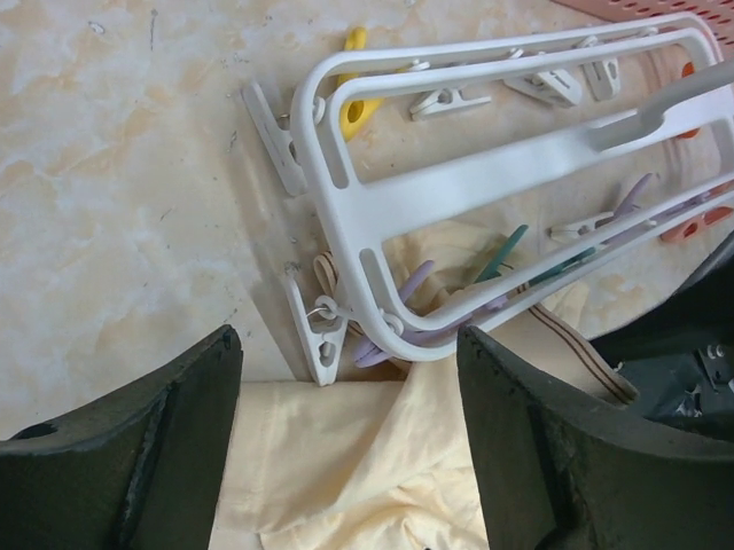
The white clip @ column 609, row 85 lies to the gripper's right.
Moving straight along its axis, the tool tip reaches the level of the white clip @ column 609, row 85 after ten inches.
